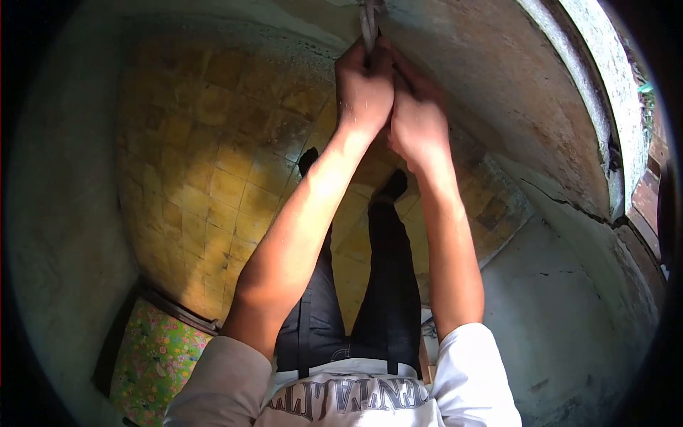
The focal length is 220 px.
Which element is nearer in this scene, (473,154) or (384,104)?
(384,104)

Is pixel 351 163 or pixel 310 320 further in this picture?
pixel 310 320

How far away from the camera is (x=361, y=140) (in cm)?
20.7

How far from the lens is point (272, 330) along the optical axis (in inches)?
9.22

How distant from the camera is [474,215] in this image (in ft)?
3.578

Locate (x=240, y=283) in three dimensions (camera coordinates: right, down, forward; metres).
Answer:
(-0.123, 0.084, 0.237)

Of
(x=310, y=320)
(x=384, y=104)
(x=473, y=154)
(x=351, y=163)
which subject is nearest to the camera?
(x=384, y=104)

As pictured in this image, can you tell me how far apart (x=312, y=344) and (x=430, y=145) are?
1.470 feet

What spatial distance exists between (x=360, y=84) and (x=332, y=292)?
534mm

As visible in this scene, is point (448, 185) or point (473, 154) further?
point (473, 154)

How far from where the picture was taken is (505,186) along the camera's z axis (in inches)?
38.44

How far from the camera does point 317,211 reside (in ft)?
0.747

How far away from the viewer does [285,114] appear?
84.8 centimetres

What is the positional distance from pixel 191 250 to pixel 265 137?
104.3 centimetres

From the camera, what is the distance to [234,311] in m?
0.223

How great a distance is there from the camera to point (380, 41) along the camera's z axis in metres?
0.182

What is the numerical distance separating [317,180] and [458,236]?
0.534 feet

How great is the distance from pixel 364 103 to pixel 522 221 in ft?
4.967

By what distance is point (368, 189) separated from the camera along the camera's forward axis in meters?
1.083

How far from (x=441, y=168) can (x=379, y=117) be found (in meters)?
0.078

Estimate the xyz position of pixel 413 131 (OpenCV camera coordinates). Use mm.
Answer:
(66, -77, 183)

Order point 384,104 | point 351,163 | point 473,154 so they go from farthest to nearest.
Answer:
point 473,154 > point 351,163 > point 384,104

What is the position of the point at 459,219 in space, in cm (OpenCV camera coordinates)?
(12.4, 0.5, 20.7)
